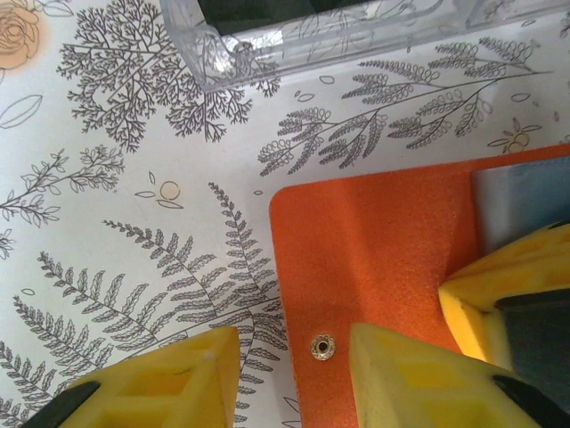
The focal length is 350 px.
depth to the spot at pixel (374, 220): 0.115 m
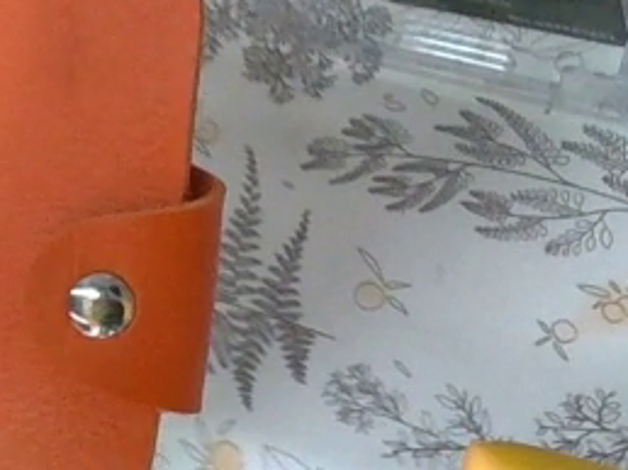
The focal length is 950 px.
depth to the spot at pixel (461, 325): 0.265 m
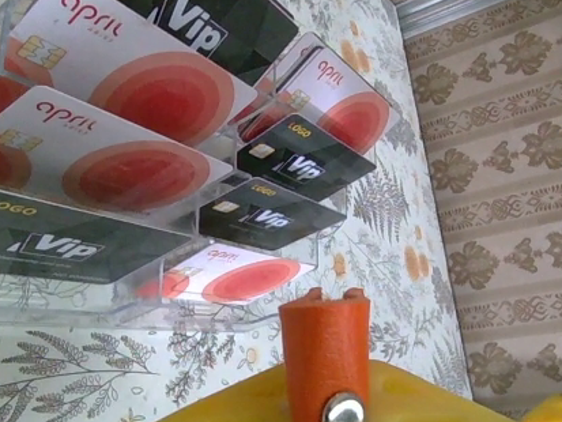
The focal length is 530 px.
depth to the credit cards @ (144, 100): 0.190 m
